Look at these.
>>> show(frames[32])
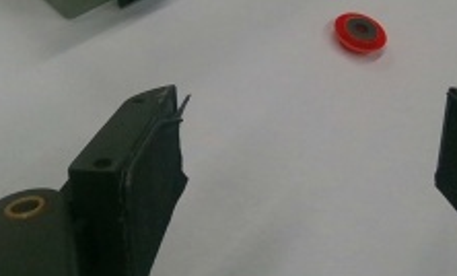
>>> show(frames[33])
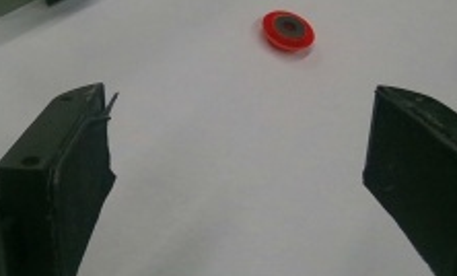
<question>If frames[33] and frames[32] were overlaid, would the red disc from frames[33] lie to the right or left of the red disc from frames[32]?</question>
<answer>left</answer>
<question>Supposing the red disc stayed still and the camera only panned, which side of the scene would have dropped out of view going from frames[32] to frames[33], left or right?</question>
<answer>left</answer>
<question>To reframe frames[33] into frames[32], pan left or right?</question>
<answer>left</answer>
